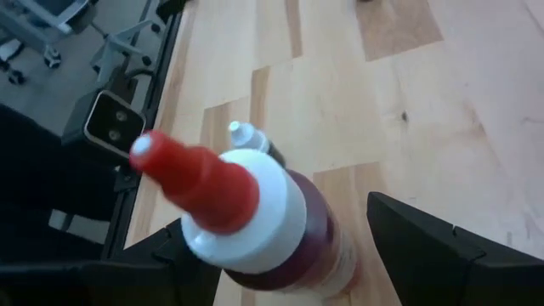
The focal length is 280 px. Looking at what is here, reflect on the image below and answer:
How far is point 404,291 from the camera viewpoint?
0.082m

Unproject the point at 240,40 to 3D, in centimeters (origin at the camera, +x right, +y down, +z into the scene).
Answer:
(-3.0, -10.7, 25.5)

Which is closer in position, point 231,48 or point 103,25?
point 231,48

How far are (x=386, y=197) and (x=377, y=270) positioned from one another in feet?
0.159

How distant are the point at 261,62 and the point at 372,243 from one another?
16.4cm

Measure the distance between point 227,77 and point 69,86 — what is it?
275.1 cm

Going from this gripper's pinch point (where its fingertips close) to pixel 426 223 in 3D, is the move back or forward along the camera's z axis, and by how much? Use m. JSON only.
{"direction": "back", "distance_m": 0.033}

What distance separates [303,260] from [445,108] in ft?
0.425

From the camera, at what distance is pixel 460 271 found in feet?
0.199

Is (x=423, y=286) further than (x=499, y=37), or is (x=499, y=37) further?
(x=499, y=37)

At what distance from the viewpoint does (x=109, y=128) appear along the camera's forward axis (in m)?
0.205

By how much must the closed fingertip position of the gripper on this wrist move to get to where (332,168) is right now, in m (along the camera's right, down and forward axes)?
(0.024, -0.011, 0.052)

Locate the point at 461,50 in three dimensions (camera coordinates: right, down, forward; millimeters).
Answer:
(112, -63, 163)

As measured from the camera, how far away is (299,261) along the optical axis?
0.231 ft

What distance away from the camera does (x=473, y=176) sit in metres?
0.131

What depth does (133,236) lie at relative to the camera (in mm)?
196

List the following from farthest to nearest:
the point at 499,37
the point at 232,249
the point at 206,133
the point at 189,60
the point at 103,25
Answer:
the point at 103,25
the point at 189,60
the point at 206,133
the point at 499,37
the point at 232,249

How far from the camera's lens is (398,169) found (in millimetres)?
146

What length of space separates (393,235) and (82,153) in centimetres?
20.8

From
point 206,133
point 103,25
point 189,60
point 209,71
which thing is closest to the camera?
point 206,133

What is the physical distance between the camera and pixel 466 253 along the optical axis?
0.060 metres

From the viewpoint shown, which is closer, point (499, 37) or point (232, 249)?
point (232, 249)

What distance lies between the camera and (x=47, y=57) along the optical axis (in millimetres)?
2631

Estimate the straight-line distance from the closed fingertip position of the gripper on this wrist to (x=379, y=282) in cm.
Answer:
5.7

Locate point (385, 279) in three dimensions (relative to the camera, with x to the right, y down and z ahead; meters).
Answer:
(0.051, 0.056, 0.126)

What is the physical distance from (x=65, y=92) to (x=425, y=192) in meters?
2.902

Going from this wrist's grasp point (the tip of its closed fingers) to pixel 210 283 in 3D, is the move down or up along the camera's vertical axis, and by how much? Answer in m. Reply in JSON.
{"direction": "down", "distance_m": 0.020}
